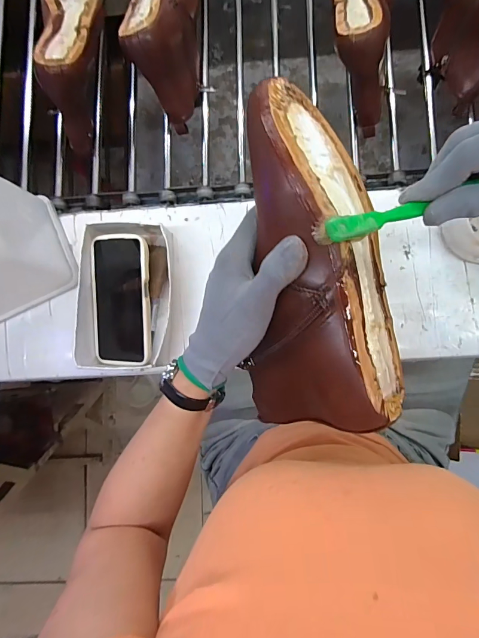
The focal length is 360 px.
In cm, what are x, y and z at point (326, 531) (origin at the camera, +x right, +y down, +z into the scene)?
(5.5, 12.7, 22.3)

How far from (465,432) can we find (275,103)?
41.41 inches

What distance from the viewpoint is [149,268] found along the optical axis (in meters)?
0.477

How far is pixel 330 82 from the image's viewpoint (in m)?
0.690

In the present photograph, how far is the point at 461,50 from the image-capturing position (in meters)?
0.458

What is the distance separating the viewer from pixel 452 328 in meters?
0.453

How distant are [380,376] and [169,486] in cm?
20.3

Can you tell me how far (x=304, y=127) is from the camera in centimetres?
23.7

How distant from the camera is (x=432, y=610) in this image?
188 millimetres

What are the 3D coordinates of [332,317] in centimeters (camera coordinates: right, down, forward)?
(6.5, -0.3, 23.8)

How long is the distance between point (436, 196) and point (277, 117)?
0.117 metres

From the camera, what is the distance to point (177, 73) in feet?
1.666

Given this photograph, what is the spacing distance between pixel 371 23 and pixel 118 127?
0.422 metres

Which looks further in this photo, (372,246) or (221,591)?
(372,246)

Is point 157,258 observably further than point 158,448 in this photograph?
Yes

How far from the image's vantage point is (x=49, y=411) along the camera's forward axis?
106.6cm

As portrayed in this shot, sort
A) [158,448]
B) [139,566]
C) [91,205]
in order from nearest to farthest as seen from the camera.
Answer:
[139,566] < [158,448] < [91,205]

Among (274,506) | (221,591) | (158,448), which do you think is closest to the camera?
(221,591)

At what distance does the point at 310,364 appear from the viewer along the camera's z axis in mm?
264

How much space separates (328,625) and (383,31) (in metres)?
0.575

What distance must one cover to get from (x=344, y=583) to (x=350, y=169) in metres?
0.265

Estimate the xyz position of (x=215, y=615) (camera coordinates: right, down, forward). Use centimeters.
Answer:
(-1.0, 14.9, 19.5)

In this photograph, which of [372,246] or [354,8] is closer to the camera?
[372,246]
